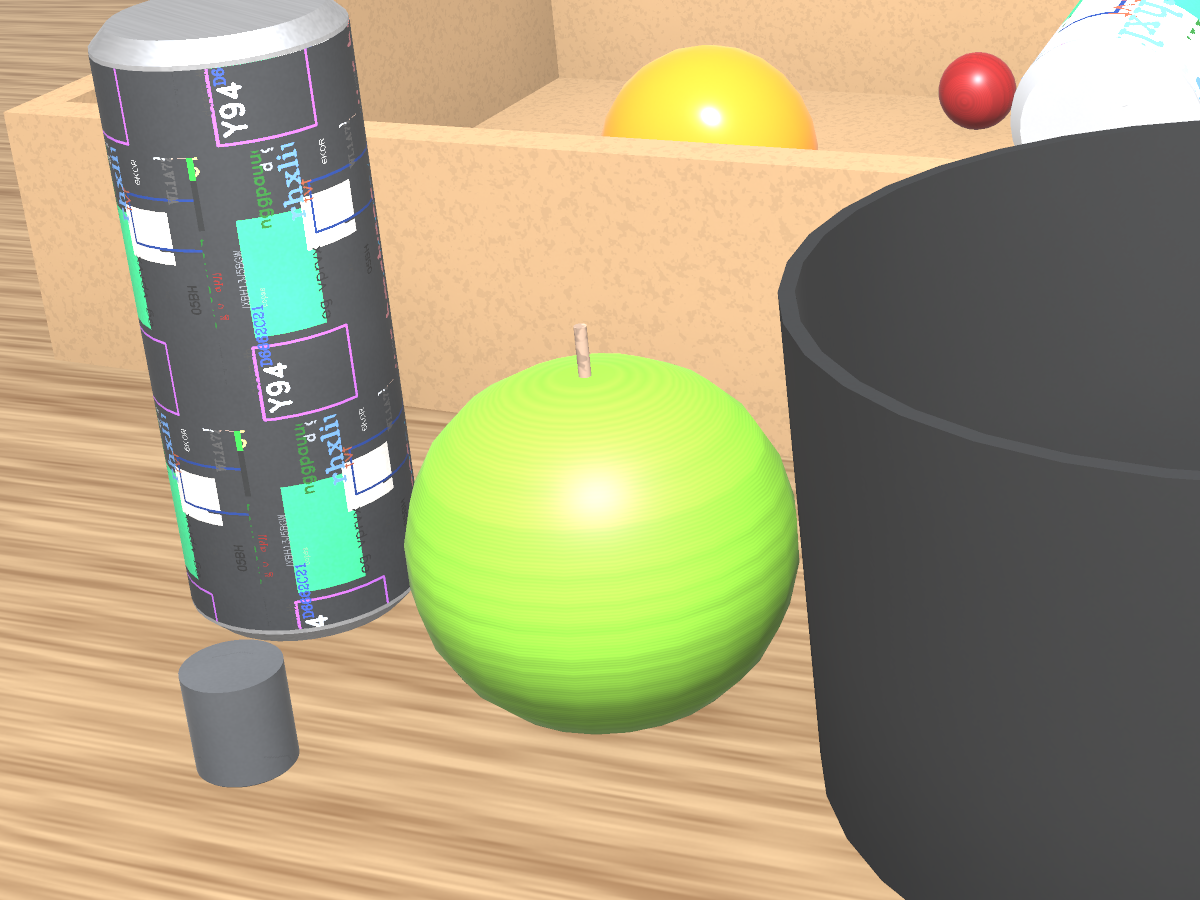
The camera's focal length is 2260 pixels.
Q1. Point [1010, 452] is how far from the camera?
a. 0.329 meters
b. 0.190 meters
c. 0.110 meters
A1. a

Q2. How far off is the can @ [261, 306] from whoever took this picture?
a. 0.458 meters
b. 0.998 meters
A2. a

Q3. camera to point [346, 227] distance pls
a. 1.351 meters
b. 0.271 meters
c. 0.791 meters
d. 0.463 meters
A3. d

Q4. Give me the range from the camera to the ball @ [977, 90].
a. 0.756 meters
b. 5.879 meters
c. 1.498 meters
d. 2.968 meters
A4. a

Q5. What's the extra depth of point [679, 42] beyond the cap @ [239, 713]?
a. 0.416 meters
b. 0.217 meters
c. 0.113 meters
d. 0.800 meters
A5. a

